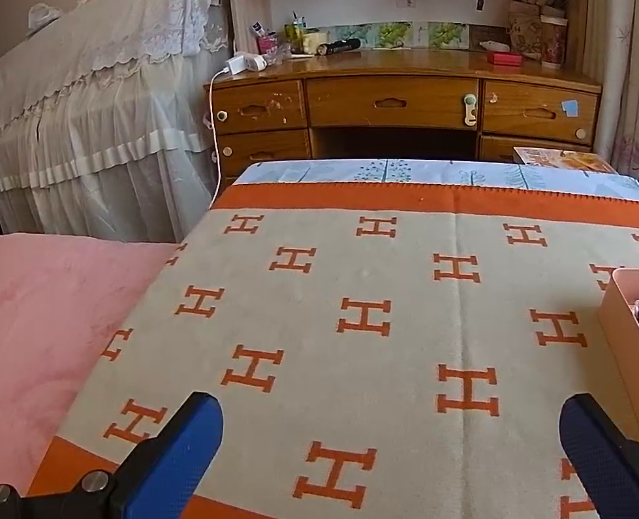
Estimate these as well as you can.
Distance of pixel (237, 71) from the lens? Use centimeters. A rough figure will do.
120 centimeters from the camera.
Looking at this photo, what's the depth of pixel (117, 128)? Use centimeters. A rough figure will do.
124 centimeters.
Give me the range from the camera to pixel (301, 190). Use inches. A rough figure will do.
Somewhere near 23 inches.
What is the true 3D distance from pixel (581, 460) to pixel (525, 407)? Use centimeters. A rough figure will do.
That's roughly 20 centimeters.
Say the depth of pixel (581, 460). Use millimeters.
Estimated at 78 millimeters.
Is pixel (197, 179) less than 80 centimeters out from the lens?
No.
